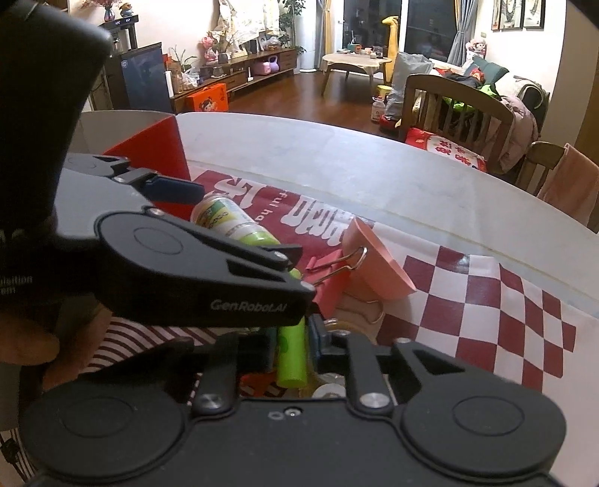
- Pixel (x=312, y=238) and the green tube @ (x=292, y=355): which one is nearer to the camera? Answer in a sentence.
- Of pixel (x=312, y=238) and the green tube @ (x=292, y=355), the camera is closer to the green tube @ (x=292, y=355).
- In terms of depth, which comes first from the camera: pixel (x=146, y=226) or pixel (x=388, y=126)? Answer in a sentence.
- Pixel (x=146, y=226) and pixel (x=388, y=126) differ in depth, and the closer of them is pixel (x=146, y=226).
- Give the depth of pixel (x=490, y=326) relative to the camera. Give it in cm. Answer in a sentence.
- Pixel (x=490, y=326) lies at roughly 17.1 centimetres from the camera.
